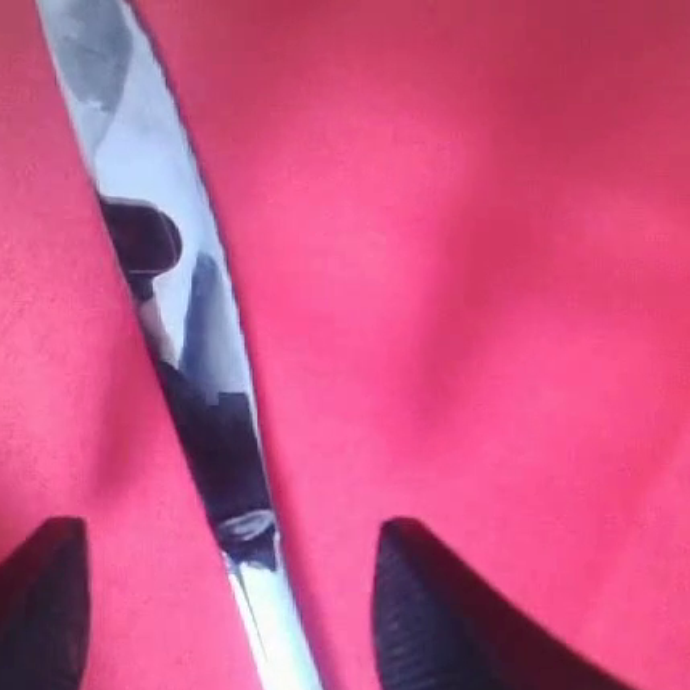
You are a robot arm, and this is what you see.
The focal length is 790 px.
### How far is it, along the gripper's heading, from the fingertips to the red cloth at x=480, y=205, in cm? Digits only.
3.7

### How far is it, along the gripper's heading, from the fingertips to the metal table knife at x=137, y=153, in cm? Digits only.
3.0

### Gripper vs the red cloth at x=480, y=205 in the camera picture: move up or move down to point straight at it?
up

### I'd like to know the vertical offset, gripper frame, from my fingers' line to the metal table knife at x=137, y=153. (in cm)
up 5.9

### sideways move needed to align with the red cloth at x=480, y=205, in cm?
right 4.3

